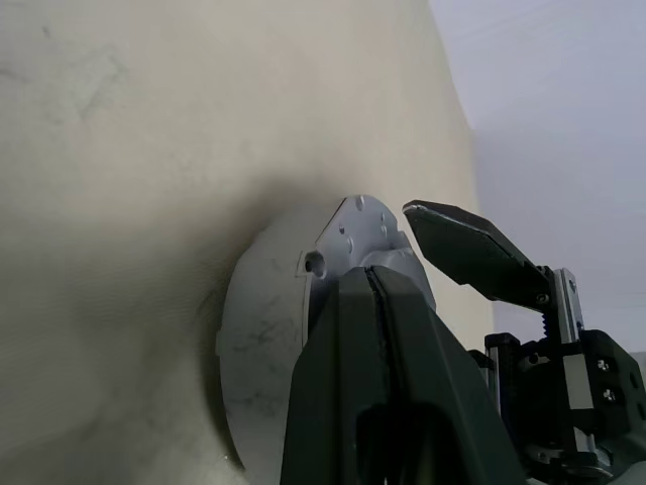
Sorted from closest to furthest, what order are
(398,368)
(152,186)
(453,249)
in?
(398,368)
(152,186)
(453,249)

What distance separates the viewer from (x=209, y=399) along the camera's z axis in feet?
0.37

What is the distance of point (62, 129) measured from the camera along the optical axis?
0.286 feet

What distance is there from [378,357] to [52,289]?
0.07m

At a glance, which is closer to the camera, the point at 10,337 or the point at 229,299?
the point at 10,337

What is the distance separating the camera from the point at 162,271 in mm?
105

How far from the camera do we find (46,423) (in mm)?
81

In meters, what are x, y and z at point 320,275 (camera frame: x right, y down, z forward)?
(-0.001, 0.007, 0.095)

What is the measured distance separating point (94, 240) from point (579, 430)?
0.538 ft

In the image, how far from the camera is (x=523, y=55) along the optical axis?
0.61m

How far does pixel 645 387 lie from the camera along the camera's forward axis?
0.16 meters

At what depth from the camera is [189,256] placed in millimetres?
113

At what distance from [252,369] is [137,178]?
5.7 cm

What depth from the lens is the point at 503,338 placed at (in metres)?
0.18

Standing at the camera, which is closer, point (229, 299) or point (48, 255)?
point (48, 255)

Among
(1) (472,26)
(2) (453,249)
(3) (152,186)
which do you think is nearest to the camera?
(3) (152,186)

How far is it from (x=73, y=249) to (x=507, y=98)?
74.1cm

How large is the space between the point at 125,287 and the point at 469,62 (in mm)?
682

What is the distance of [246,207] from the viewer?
141 millimetres

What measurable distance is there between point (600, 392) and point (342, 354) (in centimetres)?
12.7

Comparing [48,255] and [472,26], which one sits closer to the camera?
[48,255]

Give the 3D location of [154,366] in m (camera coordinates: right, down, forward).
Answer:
(-0.042, 0.031, 0.100)

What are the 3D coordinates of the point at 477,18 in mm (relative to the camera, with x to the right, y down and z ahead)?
(227, -332, 577)
